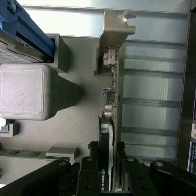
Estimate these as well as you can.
Operator: How far do you reckon the gpu at (109, 119) is from the grey block at (21, 92)? In mm, please. Answer in a sentence.
Robot: I get 88 mm.
Operator: Which is closer to where the photo was taken from, the grey block at (21, 92) or the gpu at (109, 119)? Answer in a sentence.
Robot: That's the grey block.
Operator: For this image, is the camera closer to the point at (128, 114) or not, when compared with the point at (32, 101)? Write 1 for yes and 0 for no.
Robot: 0
Operator: Which lies at a shorter distance from the camera: the point at (108, 124) or the point at (165, 153)? Answer in a sentence.
Robot: The point at (108, 124) is in front.
Operator: does the point at (188, 89) exceed 400 mm in distance from the camera
Write 1 for yes and 0 for no.
Robot: 0
Operator: How distant is the point at (128, 114) from the point at (164, 78)? In mm, please. Answer in a sentence.
Robot: I get 68 mm.
